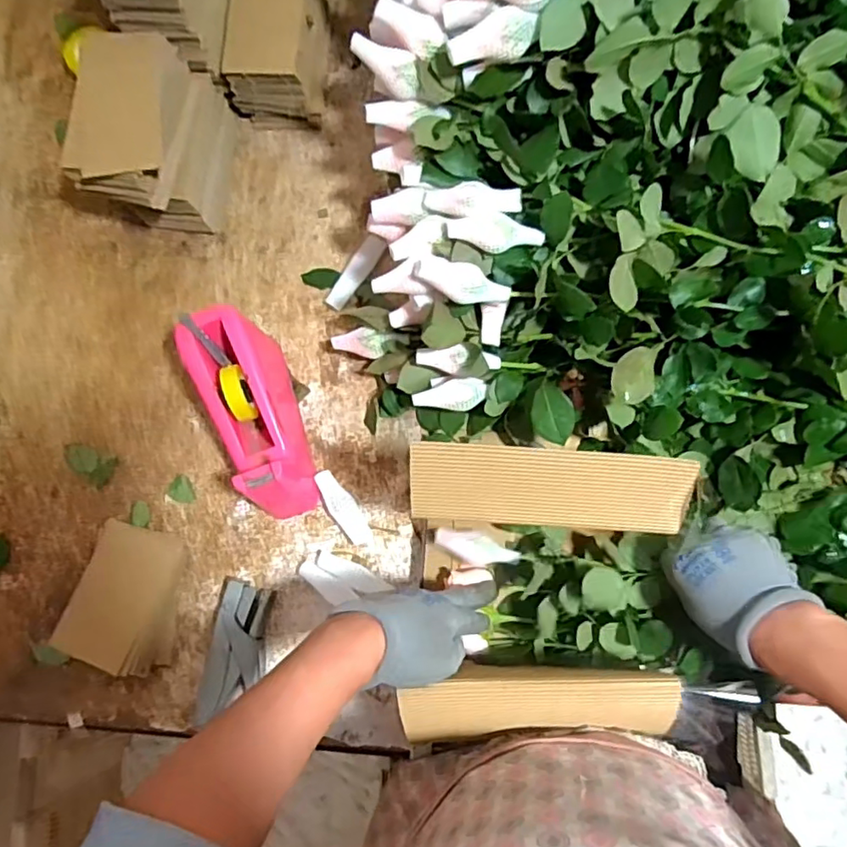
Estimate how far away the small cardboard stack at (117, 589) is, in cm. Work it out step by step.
Opposite edges: (160, 531), (101, 671)
Physical size ≈ 15.7 cm
Size in pixels = √((160 − 101)² + (671 − 531)²) = 152 px
Focal length ≈ 580 px
Distance = focal length × physical size ÷ size in pixels = 580 × 15.7 ÷ 152 = 59.9 cm
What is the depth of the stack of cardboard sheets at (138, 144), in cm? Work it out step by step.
Opposite edges: (148, 32), (150, 224)
Physical size ≈ 20.2 cm
Size in pixels = √((150 − 148)² + (224 − 32)²) = 192 px
Distance = focal length × physical size ÷ size in pixels = 580 × 20.2 ÷ 192 = 61.0 cm
